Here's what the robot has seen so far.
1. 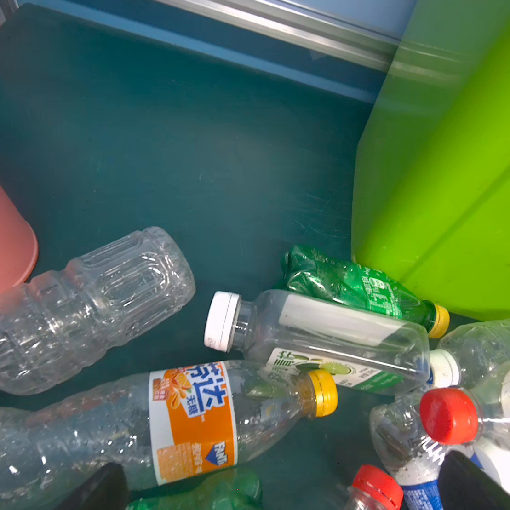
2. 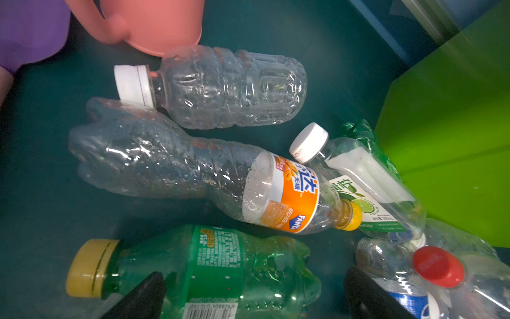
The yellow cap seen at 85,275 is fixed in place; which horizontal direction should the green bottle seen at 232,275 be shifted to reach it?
left
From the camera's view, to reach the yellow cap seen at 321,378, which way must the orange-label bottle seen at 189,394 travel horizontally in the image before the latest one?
right
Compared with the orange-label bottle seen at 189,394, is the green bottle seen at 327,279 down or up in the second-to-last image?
up
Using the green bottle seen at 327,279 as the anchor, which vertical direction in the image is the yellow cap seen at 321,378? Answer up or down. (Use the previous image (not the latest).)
down
